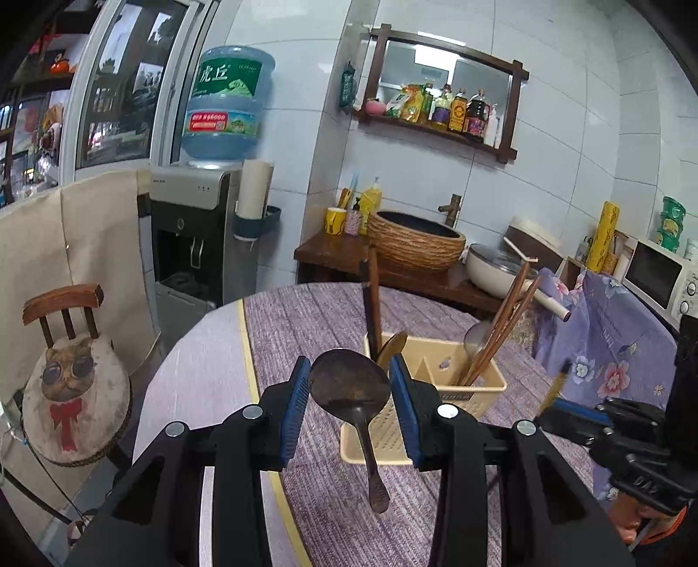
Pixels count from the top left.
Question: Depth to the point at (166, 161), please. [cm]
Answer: About 71.3 cm

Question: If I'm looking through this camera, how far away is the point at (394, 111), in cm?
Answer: About 93.5 cm

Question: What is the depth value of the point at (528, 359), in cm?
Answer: About 53.8 cm

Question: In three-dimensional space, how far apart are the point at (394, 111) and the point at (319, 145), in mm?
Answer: About 415 mm

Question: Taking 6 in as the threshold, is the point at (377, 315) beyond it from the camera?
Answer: Yes

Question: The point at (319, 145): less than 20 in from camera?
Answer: No

